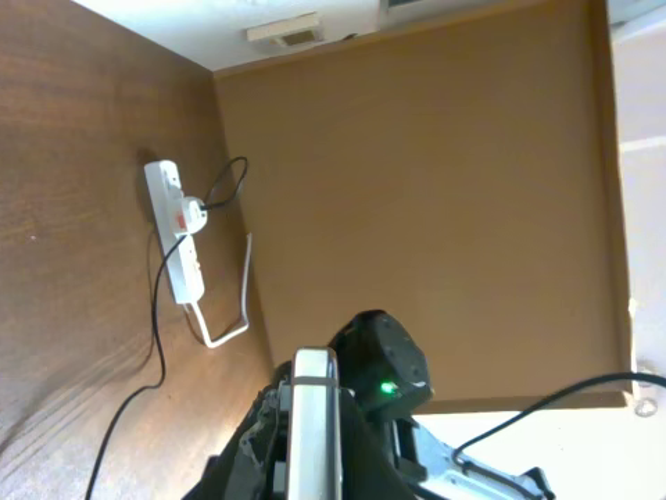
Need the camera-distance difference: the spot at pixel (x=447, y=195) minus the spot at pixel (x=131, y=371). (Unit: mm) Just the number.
457
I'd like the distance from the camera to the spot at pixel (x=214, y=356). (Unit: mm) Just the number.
748
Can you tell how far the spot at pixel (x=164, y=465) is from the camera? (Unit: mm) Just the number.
547
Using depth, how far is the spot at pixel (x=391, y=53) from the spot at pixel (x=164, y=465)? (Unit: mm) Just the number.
837
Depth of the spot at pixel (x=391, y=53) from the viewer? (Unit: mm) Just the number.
927
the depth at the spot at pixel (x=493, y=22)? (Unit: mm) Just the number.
898
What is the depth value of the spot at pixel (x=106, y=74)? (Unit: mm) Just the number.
549
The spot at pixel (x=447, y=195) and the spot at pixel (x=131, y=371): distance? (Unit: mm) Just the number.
706
